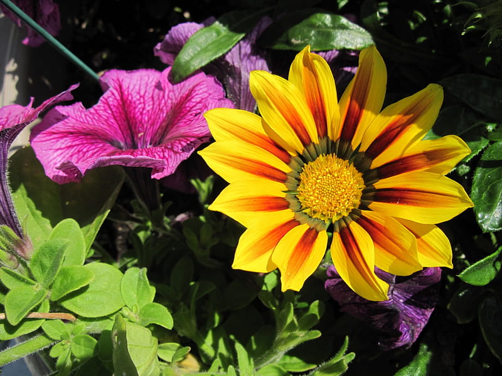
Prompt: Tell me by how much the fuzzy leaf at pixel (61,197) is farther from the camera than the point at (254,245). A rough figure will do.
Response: 6 cm

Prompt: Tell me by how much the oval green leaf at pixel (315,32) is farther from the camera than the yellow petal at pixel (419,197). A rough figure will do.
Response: 4 cm

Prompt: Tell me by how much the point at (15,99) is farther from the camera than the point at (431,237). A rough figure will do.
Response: 6 cm

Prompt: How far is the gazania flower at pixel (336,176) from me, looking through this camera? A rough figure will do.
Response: 23 cm

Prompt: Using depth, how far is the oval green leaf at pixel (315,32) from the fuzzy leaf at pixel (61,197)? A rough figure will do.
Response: 10 cm

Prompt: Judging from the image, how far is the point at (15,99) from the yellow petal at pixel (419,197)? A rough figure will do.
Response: 15 cm

